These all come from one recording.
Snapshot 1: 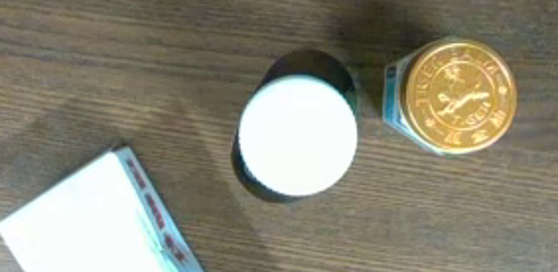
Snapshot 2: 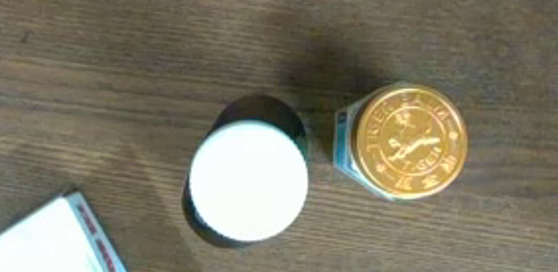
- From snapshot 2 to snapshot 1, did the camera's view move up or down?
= down
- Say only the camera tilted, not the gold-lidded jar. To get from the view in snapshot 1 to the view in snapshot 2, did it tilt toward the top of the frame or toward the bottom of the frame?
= toward the top of the frame
